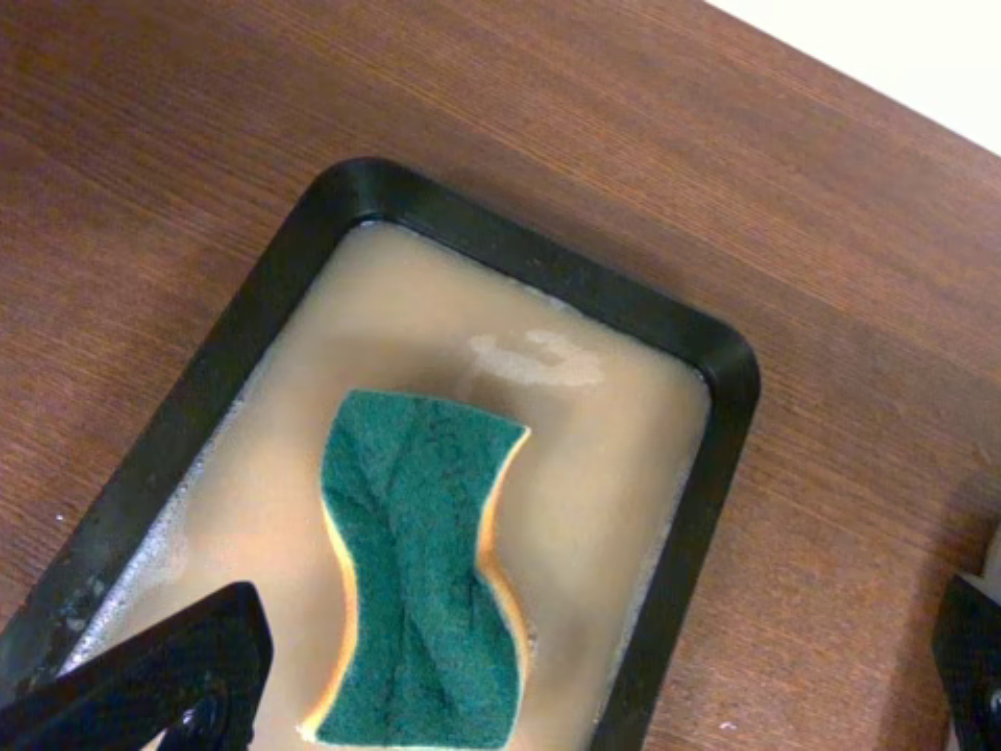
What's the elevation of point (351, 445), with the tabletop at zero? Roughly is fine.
0.04 m
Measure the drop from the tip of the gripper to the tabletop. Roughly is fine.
0.18 m
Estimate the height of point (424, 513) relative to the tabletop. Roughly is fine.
0.04 m
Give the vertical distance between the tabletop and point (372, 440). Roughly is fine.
0.04 m
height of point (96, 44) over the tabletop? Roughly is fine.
0.00 m
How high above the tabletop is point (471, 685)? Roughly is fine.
0.04 m
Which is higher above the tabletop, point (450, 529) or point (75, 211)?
point (450, 529)
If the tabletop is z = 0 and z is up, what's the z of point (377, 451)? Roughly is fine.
0.04 m
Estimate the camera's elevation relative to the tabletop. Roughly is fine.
0.28 m
